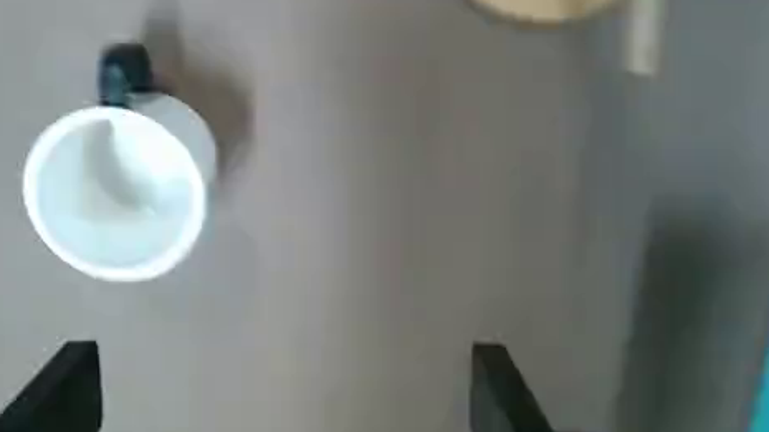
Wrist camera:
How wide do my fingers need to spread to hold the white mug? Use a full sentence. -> The white mug has a width of 95 millimeters.
